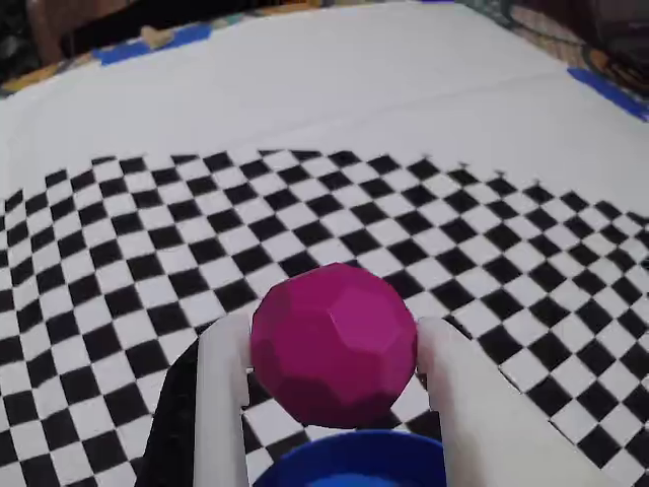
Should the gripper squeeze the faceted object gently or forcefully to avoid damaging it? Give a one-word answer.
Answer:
Gently
Estimate depth: pixel (553, 101). Answer in cm.
Answer:
50.1 cm
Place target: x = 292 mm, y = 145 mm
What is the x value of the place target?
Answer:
292 mm
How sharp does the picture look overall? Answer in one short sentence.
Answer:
The picture is rather soft and lacks fine detail.
depth check: the spot at (350, 462) vs the pink ball at (334, 344), which is farther
Answer:
the spot at (350, 462)
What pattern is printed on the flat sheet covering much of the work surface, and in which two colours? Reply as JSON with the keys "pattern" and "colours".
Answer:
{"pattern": "checkerboard", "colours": ["black", "white"]}
